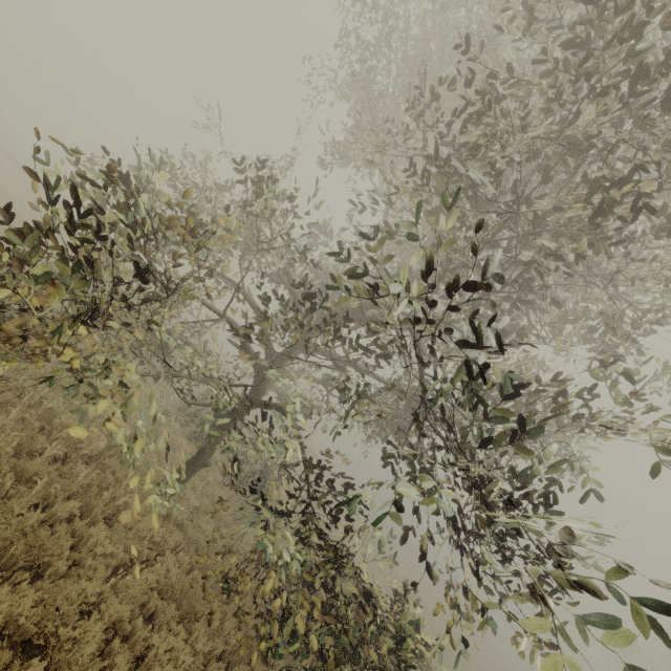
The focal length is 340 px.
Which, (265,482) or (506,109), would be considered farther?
(265,482)

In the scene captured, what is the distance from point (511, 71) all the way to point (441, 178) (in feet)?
4.73

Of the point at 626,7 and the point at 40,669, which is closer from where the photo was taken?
the point at 626,7

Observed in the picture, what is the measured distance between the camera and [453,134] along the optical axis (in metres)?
6.02

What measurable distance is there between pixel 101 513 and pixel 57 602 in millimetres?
2567

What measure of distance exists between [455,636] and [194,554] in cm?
2677

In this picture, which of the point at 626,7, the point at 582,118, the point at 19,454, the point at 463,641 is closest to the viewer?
the point at 626,7

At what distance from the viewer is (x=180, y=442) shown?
12.3 m

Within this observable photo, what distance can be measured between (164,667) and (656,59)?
1201 cm

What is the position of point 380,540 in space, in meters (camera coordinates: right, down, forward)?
(0.91, 4.20, 6.87)

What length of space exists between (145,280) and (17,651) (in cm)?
525

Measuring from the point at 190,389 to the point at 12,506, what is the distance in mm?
3374

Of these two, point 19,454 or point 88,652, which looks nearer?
point 88,652

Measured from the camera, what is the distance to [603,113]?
3.60 m

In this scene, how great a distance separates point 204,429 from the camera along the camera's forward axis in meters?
6.92

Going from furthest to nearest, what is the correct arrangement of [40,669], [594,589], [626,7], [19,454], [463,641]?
1. [19,454]
2. [40,669]
3. [463,641]
4. [626,7]
5. [594,589]

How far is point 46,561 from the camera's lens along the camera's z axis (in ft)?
17.5

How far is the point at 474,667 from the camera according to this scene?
22.9 meters

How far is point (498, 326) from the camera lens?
2186 millimetres

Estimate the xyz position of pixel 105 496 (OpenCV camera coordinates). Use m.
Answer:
(-4.88, 3.41, 7.11)

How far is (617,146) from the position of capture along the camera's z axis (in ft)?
11.3

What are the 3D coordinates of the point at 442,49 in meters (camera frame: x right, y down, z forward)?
(3.15, -8.37, 9.83)

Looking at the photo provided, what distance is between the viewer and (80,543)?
622cm
